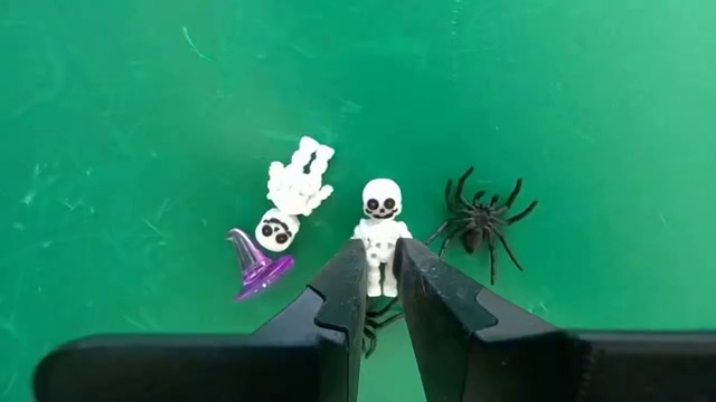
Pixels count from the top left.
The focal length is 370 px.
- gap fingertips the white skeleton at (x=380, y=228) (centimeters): 1.1
